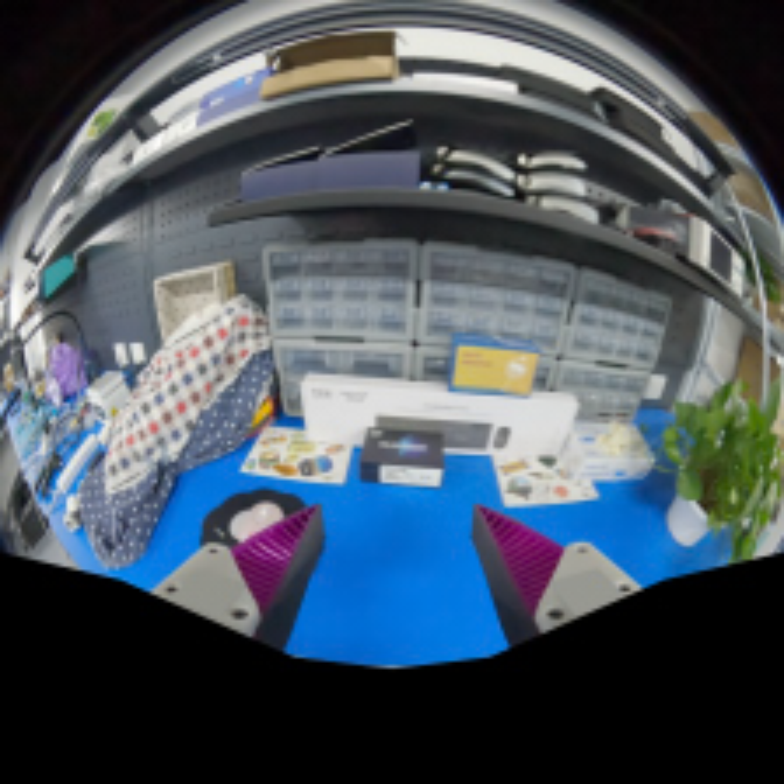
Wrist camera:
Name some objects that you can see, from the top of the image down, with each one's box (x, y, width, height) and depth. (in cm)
- clear plastic drawer cabinet: [262, 242, 158, 101]; 52.9 cm
- clear plastic drawer cabinet: [416, 242, 162, 112]; 50.4 cm
- clear plastic drawer cabinet: [564, 270, 108, 98]; 48.8 cm
- polka dot cloth: [105, 294, 165, 200]; 49.2 cm
- yellow and blue box: [448, 332, 91, 64]; 49.9 cm
- clear plastic drawer cabinet: [273, 340, 140, 76]; 60.7 cm
- clear plastic container: [413, 346, 143, 46]; 58.2 cm
- clear plastic container: [553, 360, 98, 64]; 57.6 cm
- cardboard box: [301, 374, 277, 81]; 57.5 cm
- black small box: [360, 427, 84, 59]; 52.0 cm
- sticker sheet: [242, 427, 112, 56]; 58.9 cm
- sticker sheet: [494, 455, 104, 53]; 53.1 cm

